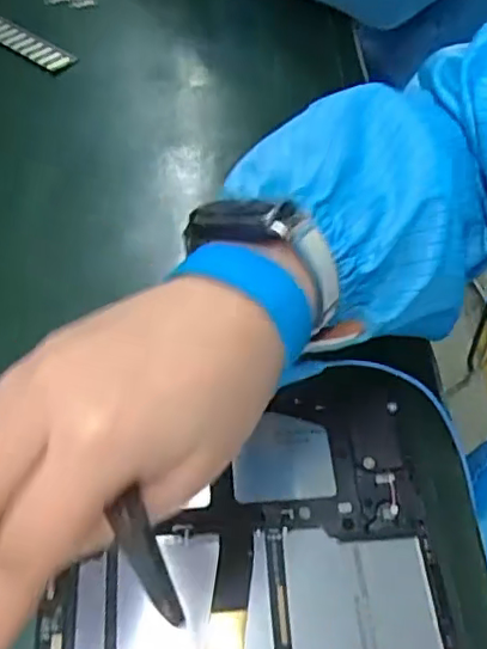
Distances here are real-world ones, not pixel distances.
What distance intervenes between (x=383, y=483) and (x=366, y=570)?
0.04 m

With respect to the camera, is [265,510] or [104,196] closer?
[265,510]

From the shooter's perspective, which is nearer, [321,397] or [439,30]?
[321,397]

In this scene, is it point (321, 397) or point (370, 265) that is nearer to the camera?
point (370, 265)

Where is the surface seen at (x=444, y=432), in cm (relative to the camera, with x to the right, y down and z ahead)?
(9.1, 4.9, 31.1)

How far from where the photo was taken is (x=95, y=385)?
198mm

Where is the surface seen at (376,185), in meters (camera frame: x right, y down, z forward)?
(0.050, -0.053, 0.261)

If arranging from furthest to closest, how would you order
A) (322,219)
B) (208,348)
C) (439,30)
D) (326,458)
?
(439,30) > (326,458) > (322,219) > (208,348)

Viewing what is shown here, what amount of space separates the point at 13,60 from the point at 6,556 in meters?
0.43

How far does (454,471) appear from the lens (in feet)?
1.01

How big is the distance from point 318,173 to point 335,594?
0.521 feet

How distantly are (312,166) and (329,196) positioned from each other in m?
0.01

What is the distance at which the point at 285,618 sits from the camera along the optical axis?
0.25 meters

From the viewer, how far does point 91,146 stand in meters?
0.45

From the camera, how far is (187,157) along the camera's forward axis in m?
0.45

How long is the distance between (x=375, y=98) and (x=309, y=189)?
0.164ft

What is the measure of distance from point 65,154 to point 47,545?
1.076ft

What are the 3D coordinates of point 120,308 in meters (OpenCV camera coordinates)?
(-0.042, -0.005, 0.231)

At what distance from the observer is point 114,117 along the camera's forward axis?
1.526ft

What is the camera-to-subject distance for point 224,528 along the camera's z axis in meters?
0.27

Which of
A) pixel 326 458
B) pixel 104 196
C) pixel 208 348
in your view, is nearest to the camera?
pixel 208 348

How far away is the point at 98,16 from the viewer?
54.4 cm

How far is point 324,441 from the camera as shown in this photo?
0.962 feet
